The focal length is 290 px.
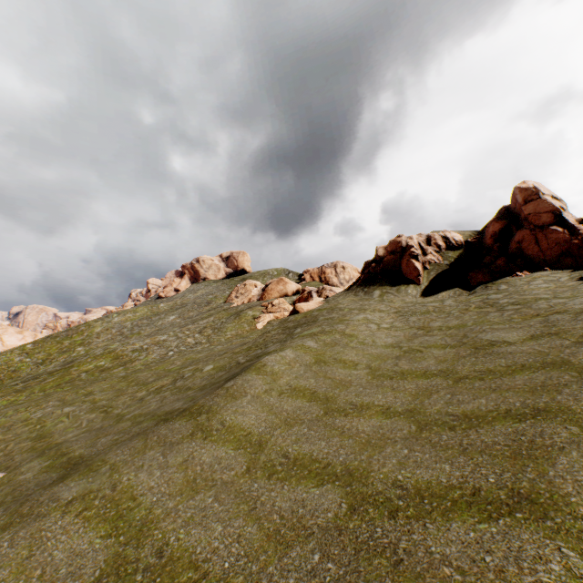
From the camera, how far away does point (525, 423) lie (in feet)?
19.9

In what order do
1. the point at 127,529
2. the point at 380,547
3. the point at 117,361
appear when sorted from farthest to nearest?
the point at 117,361
the point at 127,529
the point at 380,547

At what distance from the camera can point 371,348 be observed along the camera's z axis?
15.0m

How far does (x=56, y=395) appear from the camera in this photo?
2350 centimetres

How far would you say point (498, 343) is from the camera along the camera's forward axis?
38.2ft

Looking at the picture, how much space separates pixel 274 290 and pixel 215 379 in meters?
47.4

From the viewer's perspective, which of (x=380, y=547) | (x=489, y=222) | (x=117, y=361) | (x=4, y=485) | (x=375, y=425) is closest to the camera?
(x=380, y=547)

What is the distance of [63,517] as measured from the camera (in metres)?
6.46

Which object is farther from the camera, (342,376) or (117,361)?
(117,361)

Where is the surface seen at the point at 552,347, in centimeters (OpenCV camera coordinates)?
(869, 187, 971)

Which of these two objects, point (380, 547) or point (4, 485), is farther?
point (4, 485)

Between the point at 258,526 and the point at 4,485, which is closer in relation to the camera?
the point at 258,526

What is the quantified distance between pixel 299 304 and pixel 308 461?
887 inches

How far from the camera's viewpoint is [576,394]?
6.52 metres

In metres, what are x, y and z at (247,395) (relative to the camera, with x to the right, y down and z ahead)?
(-1.70, 4.02, 11.24)

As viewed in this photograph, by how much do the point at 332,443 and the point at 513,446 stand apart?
386 cm

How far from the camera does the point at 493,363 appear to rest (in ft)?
32.9

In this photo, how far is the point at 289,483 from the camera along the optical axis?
6.29 meters

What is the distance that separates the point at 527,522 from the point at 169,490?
6.84 meters

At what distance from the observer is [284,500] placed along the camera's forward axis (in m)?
5.77

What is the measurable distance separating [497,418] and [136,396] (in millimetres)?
21182

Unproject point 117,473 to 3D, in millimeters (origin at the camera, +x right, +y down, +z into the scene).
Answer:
(-4708, 4905, 7867)

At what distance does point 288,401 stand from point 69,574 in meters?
6.66
